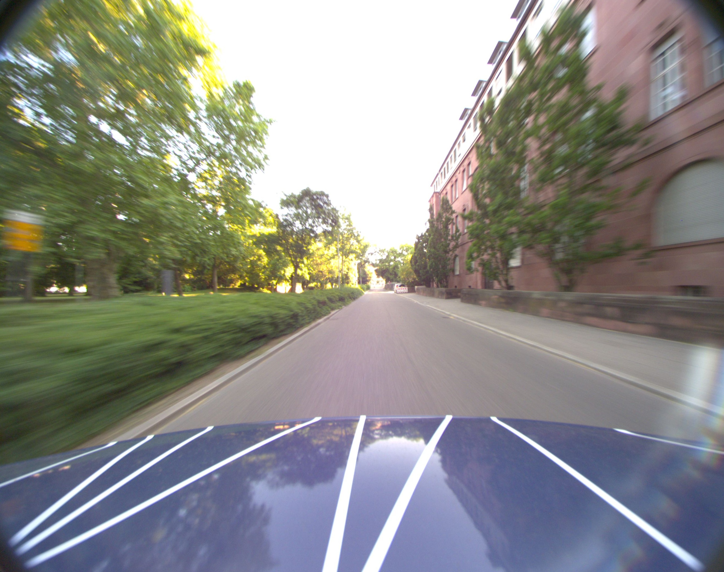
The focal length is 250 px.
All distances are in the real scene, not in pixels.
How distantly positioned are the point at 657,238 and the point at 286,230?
56.9 ft

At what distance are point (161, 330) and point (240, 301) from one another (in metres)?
4.95

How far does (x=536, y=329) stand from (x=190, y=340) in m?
9.86

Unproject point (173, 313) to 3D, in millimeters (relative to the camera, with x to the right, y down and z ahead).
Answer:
(-4377, 567, 5847)

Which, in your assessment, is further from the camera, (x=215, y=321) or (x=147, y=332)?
(x=215, y=321)

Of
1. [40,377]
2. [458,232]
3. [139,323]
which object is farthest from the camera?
[458,232]

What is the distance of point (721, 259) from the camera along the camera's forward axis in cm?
695

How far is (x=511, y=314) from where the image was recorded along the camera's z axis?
39.5 ft

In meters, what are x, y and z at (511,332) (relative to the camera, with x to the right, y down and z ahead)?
(4.95, 1.44, 8.47)

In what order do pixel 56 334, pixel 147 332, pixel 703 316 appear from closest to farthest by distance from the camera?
pixel 56 334, pixel 147 332, pixel 703 316

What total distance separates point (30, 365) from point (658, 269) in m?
14.6

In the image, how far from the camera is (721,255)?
696 centimetres

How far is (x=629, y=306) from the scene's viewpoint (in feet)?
21.7

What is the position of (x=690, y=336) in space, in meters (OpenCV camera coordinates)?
(6.84, 1.00, 5.32)

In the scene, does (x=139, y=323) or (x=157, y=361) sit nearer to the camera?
(x=157, y=361)

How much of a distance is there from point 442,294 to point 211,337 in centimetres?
2299

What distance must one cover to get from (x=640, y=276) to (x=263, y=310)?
515 inches

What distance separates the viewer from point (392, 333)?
8956 millimetres

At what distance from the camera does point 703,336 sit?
5.07 m

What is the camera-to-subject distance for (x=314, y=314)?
39.4 ft

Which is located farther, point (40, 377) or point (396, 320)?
point (396, 320)

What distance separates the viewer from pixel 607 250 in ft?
34.3

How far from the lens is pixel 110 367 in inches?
116
